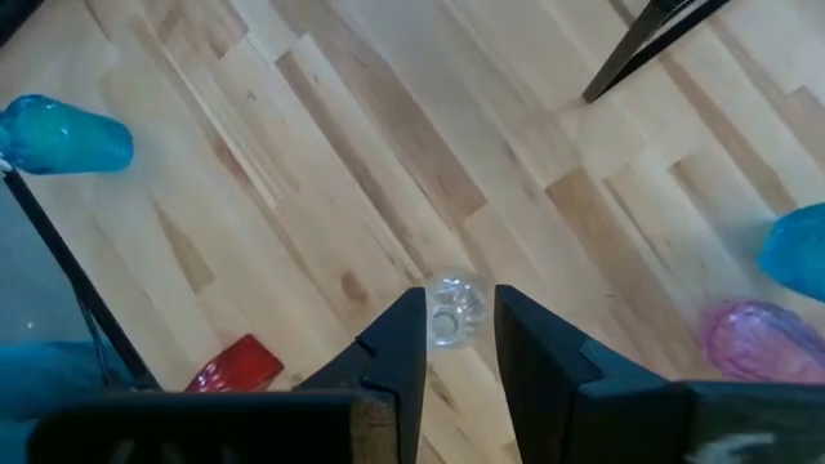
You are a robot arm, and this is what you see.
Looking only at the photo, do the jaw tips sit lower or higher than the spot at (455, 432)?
higher
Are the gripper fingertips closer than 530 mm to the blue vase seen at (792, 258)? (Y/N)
Y
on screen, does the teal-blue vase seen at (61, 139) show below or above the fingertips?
above
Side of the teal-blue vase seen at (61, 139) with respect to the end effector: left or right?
left
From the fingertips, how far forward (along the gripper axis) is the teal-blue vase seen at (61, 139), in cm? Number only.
27.8
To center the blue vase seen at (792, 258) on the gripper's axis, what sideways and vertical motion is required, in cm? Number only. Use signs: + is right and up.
[24.4, -6.1]
